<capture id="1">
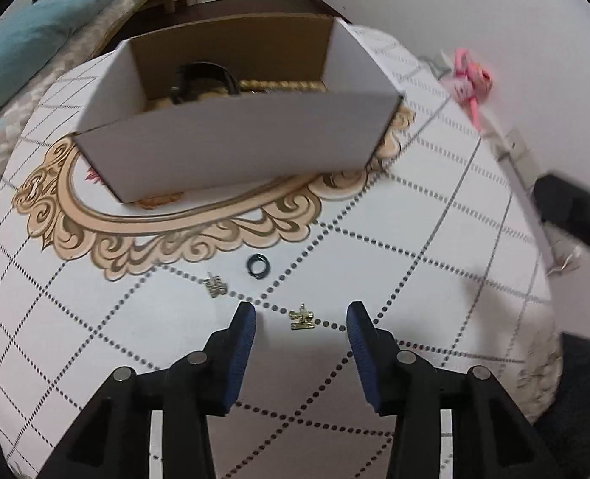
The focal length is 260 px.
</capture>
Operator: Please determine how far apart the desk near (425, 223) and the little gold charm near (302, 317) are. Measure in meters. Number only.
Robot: 0.107
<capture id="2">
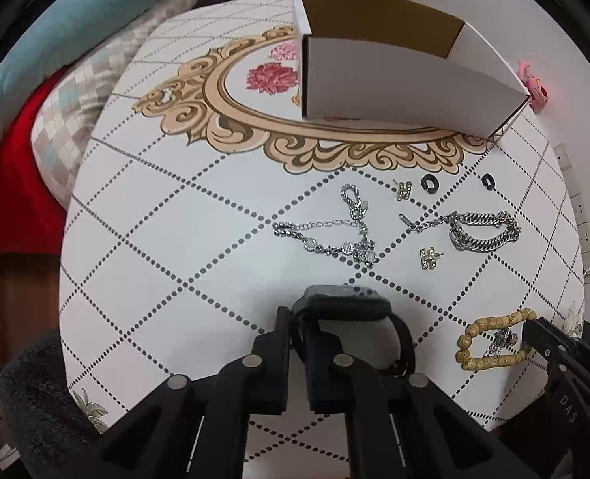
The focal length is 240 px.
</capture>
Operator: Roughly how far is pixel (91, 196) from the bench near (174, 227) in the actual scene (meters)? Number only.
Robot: 0.099
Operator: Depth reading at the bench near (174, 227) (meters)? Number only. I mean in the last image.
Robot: 0.139
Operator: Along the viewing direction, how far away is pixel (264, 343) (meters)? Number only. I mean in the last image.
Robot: 0.083
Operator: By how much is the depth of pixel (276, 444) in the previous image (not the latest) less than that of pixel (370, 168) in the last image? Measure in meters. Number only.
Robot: 0.042
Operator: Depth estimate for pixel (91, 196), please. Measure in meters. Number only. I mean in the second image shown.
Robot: 0.147
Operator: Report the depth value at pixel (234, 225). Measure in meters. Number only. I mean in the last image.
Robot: 0.139
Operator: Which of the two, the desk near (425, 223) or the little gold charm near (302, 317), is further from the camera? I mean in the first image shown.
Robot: desk
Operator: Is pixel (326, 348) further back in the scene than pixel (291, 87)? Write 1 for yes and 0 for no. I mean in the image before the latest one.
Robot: 0
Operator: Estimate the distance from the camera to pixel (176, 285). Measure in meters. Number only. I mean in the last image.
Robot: 0.131
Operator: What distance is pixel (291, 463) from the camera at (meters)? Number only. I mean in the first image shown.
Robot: 0.101
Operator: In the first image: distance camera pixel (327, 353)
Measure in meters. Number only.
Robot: 0.128
